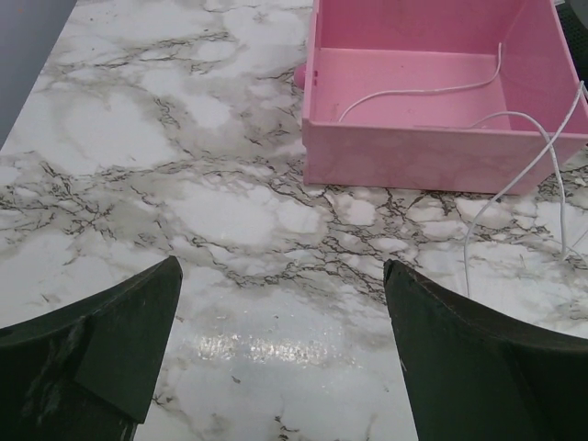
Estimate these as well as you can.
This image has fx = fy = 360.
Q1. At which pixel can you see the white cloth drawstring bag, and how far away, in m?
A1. This photo doesn't show any white cloth drawstring bag.

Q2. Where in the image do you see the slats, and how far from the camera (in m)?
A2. This photo doesn't show any slats.

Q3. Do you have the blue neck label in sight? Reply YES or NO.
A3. NO

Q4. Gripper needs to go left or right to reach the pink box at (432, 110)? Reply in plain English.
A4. The pink box at (432, 110)? right.

